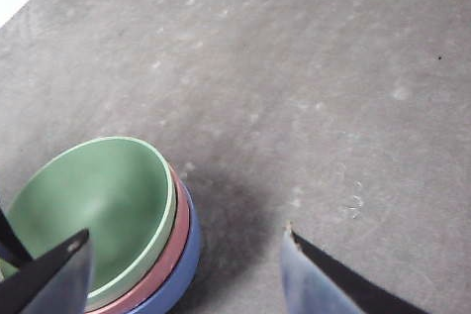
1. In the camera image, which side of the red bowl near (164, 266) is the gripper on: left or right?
Right.
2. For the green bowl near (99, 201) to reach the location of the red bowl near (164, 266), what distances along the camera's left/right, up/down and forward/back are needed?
67 mm to the right, 36 mm down and 102 mm back.
